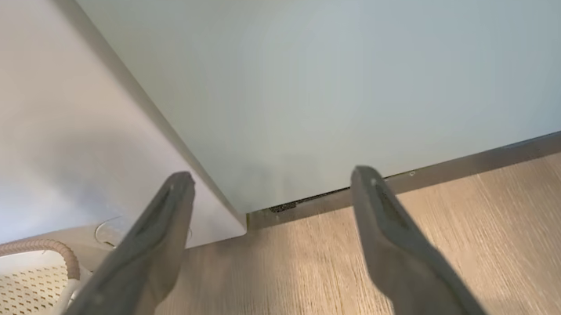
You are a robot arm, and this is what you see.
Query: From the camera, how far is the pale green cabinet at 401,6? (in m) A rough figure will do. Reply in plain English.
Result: From the viewpoint of this photo, the pale green cabinet at 401,6 is 0.25m away.
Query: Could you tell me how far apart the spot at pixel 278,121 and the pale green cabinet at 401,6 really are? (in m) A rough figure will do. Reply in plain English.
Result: The straight-line distance between the spot at pixel 278,121 and the pale green cabinet at 401,6 is 0.13m.
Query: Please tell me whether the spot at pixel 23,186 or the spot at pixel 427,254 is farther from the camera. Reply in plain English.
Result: Of the spot at pixel 23,186 and the spot at pixel 427,254, the more distant from the viewpoint is the spot at pixel 23,186.
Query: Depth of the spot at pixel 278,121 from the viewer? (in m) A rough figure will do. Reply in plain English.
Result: From where the picture was taken, the spot at pixel 278,121 is about 0.33m away.
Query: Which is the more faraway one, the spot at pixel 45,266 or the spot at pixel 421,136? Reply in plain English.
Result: Of the spot at pixel 45,266 and the spot at pixel 421,136, the camera is farther from the spot at pixel 45,266.
